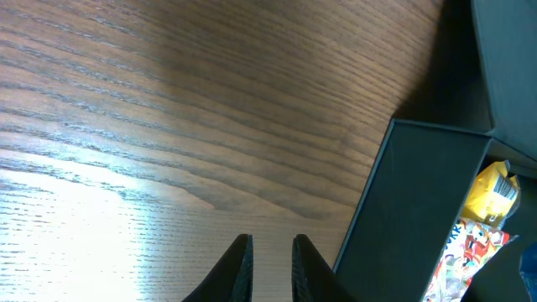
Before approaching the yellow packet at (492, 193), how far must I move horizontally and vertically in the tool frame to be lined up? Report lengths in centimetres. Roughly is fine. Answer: Aligning the claw with the yellow packet at (492, 193) in the end effector's frame takes 21 centimetres right and 7 centimetres down.
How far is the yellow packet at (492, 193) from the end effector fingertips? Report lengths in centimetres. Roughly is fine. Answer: The gap between the jaw tips and the yellow packet at (492, 193) is about 26 centimetres.
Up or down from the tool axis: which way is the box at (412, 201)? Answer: To aim directly at the box at (412, 201), the end effector must shift, in its own frame, down.
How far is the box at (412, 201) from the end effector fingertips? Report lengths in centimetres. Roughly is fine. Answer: The gap between the jaw tips and the box at (412, 201) is about 16 centimetres.
